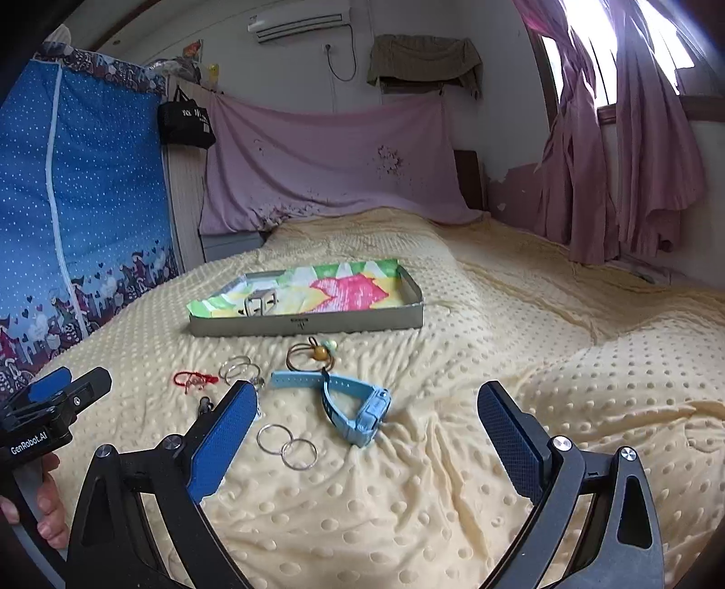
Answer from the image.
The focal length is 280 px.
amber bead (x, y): x=320, y=353
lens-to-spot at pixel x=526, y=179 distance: 120 centimeters
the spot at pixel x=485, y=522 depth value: 13 centimeters
